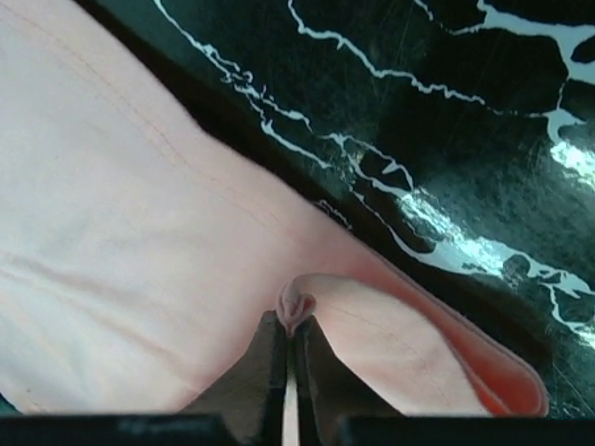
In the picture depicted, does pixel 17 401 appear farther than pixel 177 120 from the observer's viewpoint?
Yes

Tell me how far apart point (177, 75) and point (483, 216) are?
3.65 inches

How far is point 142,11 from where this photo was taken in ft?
0.457

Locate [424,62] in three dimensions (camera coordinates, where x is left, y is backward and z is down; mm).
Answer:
(-27, -113, -35)

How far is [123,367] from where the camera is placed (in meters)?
0.350

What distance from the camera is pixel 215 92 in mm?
147

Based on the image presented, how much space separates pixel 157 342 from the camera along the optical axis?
0.949 ft

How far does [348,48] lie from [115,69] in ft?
0.252

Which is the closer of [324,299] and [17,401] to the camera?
[324,299]

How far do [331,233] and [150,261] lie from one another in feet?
0.337

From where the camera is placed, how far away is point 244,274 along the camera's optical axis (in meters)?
0.200

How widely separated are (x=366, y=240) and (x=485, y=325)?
0.152ft

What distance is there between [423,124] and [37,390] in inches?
22.32

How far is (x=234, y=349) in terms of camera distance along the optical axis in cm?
24.8

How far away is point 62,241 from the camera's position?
25.7 centimetres

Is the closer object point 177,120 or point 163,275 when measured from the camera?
point 177,120

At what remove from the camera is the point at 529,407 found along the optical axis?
0.160 metres

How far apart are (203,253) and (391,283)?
0.080 metres

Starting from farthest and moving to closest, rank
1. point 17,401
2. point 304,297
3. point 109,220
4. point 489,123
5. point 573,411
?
point 17,401, point 109,220, point 573,411, point 304,297, point 489,123

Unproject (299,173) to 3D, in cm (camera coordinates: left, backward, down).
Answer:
(-0.1, -15.3, -1.4)

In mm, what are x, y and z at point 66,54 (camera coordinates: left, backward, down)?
(72, -163, -52)

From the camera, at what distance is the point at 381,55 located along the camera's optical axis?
11.7 cm

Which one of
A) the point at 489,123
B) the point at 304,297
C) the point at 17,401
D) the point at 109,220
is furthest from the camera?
the point at 17,401
